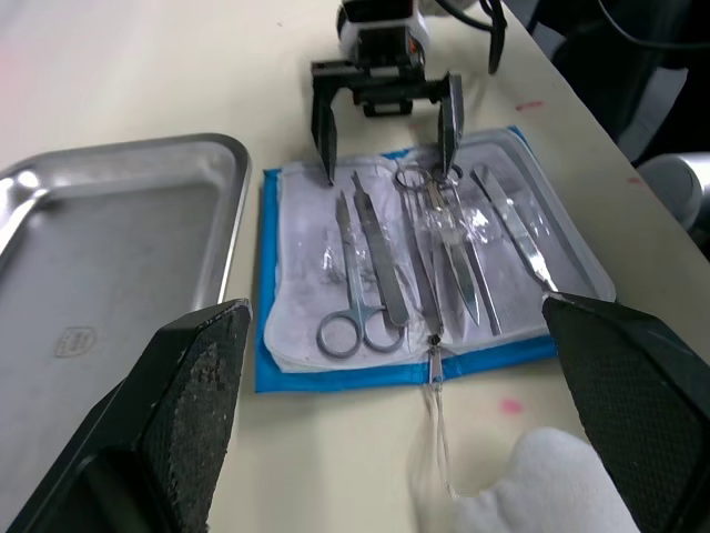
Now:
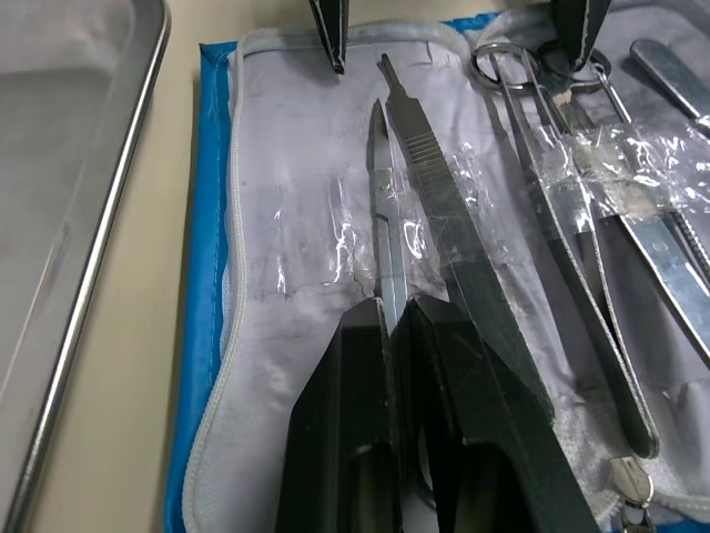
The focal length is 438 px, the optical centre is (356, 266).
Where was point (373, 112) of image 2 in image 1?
[346, 200]
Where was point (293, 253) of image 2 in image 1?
[306, 260]
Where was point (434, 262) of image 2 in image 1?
[368, 263]
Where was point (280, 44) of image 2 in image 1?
[302, 169]
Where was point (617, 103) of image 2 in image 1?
[456, 195]
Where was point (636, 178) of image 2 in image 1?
[456, 228]
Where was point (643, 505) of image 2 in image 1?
[434, 342]
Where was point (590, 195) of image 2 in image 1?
[434, 236]
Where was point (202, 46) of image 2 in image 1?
[264, 170]
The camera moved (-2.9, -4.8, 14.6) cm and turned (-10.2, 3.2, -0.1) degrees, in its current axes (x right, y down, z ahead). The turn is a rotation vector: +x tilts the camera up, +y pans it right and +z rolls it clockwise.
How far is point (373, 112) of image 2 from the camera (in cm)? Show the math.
Same point in image 1: (346, 200)
Lens distortion: small
Without the rotation = (346, 200) rotated by (10.2, -3.2, 0.1) degrees = (321, 117)
Disparity in x = 321 - 373 = -52 px
Pixels from centre = 321 - 356 = -35 px
Depth = (focal length * move right - pixels from centre * move ahead) / disparity = (438 * (-2.9) - (-35) * 14.6) / (-52) = (-1270.2 - (-511)) / (-52) = -759.2 / (-52) = 14.6 cm
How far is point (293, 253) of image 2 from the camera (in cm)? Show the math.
Same point in image 1: (306, 260)
Lens distortion: small
Without the rotation = (306, 260) rotated by (10.2, -3.2, 0.1) degrees = (280, 180)
Disparity in y = 180 - 253 = -73 px
Pixels from centre = 180 - 266 = -86 px
Depth = (focal length * move down - pixels from centre * move ahead) / disparity = (438 * (-4.8) - (-86) * 14.6) / (-73) = (-2102.4 - (-1255.6)) / (-73) = -846.8 / (-73) = 11.6 cm
